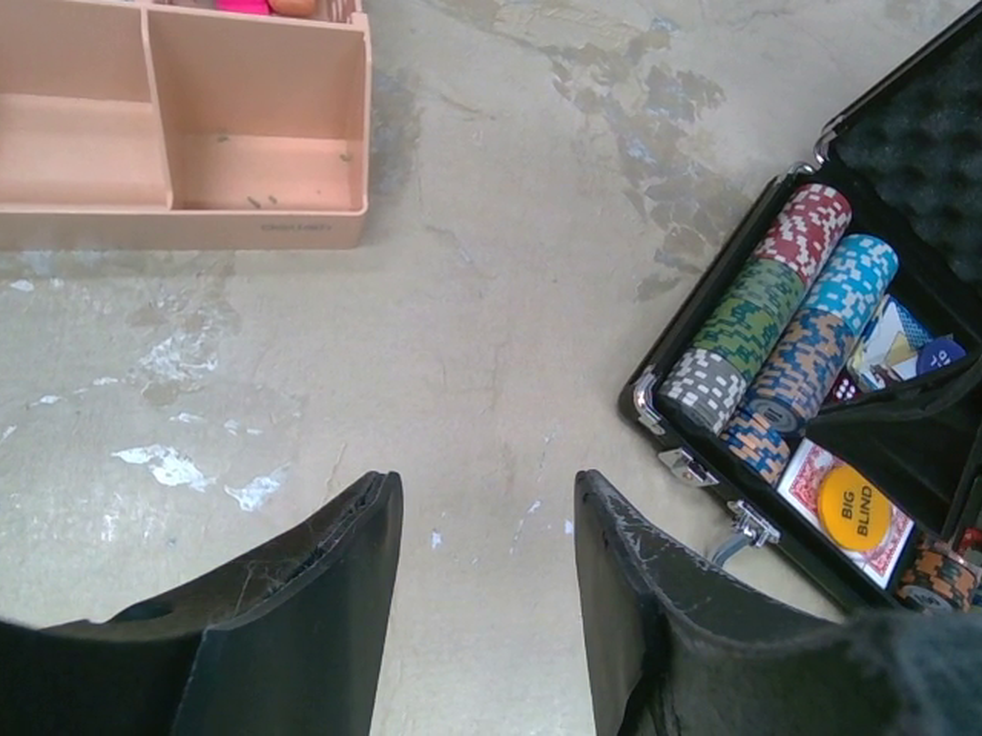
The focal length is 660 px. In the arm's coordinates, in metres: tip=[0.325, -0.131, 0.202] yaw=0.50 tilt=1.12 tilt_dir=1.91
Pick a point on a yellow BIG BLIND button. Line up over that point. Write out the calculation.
Yellow BIG BLIND button: pixel (852, 502)
Going straight down, the gripper lands at: (380, 519)
Offset right in the image ≈ 0.258 m
Offset up in the image ≈ 0.013 m
Image right, in the arm's axes = (cos(yaw), sin(yaw)) = (cos(0.50), sin(0.50)) = (0.878, 0.479)
Image up, in the arm's axes = (-sin(yaw), cos(yaw)) = (-0.479, 0.878)
Move = offset right * image right + offset up * image up = 0.258 * (0.878, 0.479) + 0.013 * (-0.479, 0.878) = (0.220, 0.135) m
Goal = tip + move = (0.325, -0.131) + (0.220, 0.135) = (0.545, 0.004) m
Distance to move = sqrt(0.220^2 + 0.135^2) = 0.258 m
Lined up before the move (within 0.02 m)? 0.258 >= 0.02, so no
